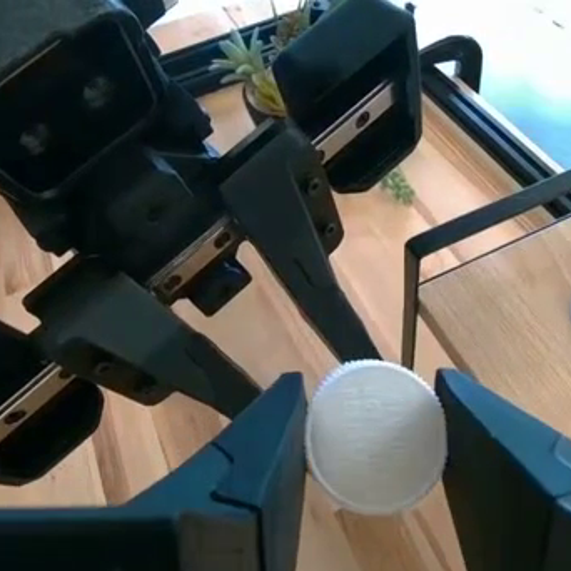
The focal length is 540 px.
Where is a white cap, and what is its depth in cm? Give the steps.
Pixel: (376, 419)
Edges: (375, 361), (375, 513)
Size in pixels = 513 - 361 = 152 px
True size ≈ 2.6 cm
Distance from the camera = focal length × true size / size in pixels = 540 × 2.6 / 152 = 9.2 cm
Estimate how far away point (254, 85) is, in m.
0.489
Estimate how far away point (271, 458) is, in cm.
7.0
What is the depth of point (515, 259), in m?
0.262
